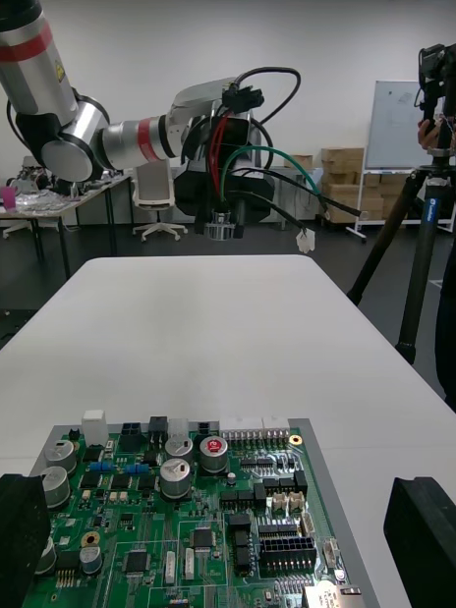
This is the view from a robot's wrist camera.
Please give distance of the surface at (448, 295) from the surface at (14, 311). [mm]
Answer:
2128
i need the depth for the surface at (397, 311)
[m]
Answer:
2.813
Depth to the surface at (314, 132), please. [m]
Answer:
4.932
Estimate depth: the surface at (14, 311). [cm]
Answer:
216.1
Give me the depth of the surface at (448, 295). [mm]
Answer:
1014
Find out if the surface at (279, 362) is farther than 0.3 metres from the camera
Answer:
yes
